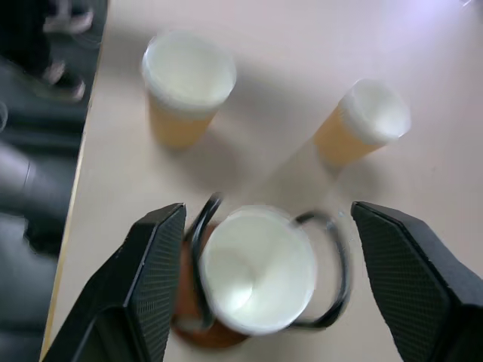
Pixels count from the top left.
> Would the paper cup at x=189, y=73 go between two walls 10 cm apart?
yes
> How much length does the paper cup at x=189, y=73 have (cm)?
9.3 cm
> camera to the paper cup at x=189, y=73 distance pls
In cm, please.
27.3 cm
